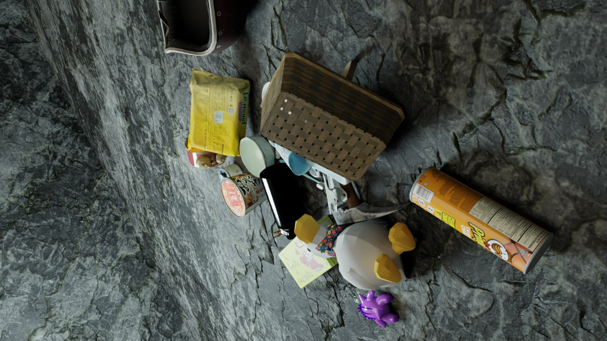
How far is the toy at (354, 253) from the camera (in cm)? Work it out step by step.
Edges: (294, 233), (416, 244)
Physical span across the view ≈ 26.3 cm
Apparent span = √((416 - 294)² + (244 - 233)²) = 122 px
Focal length ≈ 440 px
Distance = focal length × physical span / apparent span = 440 × 26.3 / 122 = 94.9 cm
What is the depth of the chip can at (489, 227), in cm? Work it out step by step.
Edges: (415, 180), (541, 256)
Physical span across the view ≈ 24.4 cm
Apparent span = √((541 - 415)² + (256 - 180)²) = 147 px
Distance = focal length × physical span / apparent span = 440 × 24.4 / 147 = 73.0 cm
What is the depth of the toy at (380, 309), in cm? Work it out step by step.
Edges: (359, 294), (398, 320)
Physical span across the view ≈ 11.4 cm
Apparent span = √((398 - 359)² + (320 - 294)²) = 47 px
Distance = focal length × physical span / apparent span = 440 × 11.4 / 47 = 106.7 cm
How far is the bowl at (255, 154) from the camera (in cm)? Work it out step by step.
Edges: (257, 136), (257, 177)
Physical span across the view ≈ 11.2 cm
Apparent span = 177 - 136 = 41 px
Distance = focal length × physical span / apparent span = 440 × 11.2 / 41 = 120.2 cm
